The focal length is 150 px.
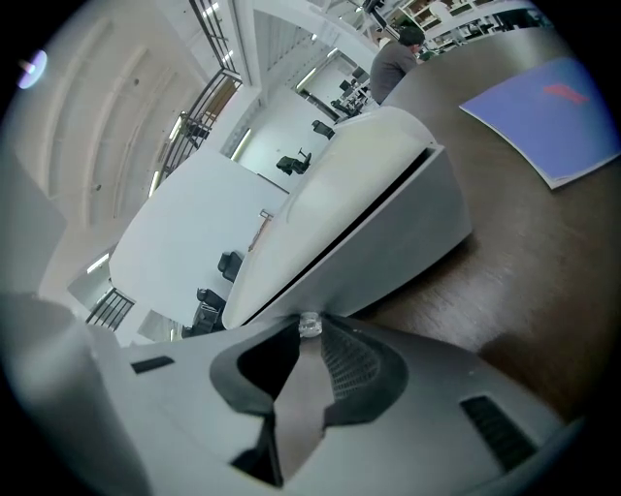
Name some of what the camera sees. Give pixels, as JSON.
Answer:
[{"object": "small clear drawer knob", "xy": [309, 324]}]

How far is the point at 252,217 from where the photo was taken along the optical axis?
2207 mm

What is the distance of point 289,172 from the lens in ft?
13.68

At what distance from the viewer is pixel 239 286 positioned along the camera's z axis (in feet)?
0.65

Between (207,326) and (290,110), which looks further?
(290,110)

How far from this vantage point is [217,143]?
269.5cm

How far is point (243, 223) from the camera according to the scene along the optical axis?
7.239 feet

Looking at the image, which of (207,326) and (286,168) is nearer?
(207,326)

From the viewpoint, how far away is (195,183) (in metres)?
1.80

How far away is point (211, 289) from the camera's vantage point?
8.291ft

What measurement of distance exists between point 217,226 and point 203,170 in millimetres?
908

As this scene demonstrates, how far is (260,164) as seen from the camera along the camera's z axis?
4.12 meters

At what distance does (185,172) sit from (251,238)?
150.5 centimetres

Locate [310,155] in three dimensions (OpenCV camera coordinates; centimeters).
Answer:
(-2.0, -248.7, 364.0)

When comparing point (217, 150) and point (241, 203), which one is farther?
point (217, 150)

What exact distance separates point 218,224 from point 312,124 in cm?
366.2

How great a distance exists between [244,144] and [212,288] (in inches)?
163.29

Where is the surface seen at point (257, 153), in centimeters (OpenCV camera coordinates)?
(-164.7, -287.9, 396.3)
